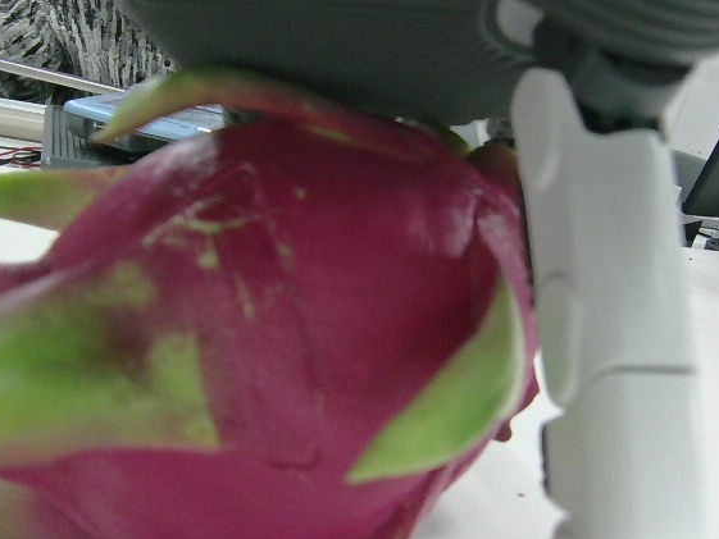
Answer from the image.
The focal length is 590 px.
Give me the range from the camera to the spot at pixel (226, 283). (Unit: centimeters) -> The camera is 8.0 centimeters from the spot at pixel (226, 283).
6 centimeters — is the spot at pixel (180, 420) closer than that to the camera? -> No
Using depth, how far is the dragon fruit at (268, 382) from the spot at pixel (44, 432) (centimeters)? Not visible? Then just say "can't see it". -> They're about 2.7 centimeters apart.
